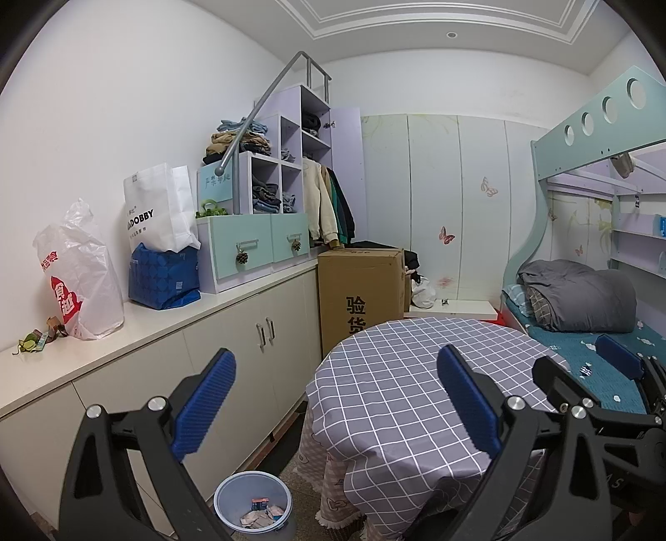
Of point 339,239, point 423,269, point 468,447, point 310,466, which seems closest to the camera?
point 468,447

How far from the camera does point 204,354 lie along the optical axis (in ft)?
2.313

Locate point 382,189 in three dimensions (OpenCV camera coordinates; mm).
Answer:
(356, -683, 1894)

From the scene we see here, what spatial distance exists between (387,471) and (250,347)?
0.769 meters

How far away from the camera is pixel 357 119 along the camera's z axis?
1.772 m

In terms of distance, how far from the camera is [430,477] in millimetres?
240

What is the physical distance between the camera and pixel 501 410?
63mm

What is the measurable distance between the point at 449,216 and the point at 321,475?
1.811 meters

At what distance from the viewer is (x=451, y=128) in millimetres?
1602

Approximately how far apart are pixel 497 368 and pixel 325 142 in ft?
6.471

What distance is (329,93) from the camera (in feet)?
6.135

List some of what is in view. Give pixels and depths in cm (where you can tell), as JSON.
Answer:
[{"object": "cardboard box", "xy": [360, 291], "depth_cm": 135.6}, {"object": "white paper bag", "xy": [158, 212], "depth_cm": 69.1}, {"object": "pale blue waste bin", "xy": [253, 506]}, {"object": "blue bag", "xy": [165, 277], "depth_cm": 72.1}, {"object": "white plastic bag", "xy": [81, 275]}]

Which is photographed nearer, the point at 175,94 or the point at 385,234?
the point at 175,94

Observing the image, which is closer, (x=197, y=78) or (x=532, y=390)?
(x=532, y=390)

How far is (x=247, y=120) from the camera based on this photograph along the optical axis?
1004 mm

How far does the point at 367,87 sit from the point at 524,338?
2.194 m

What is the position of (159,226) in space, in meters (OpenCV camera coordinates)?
(-0.597, -0.170, 0.693)

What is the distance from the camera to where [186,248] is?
2.546 ft
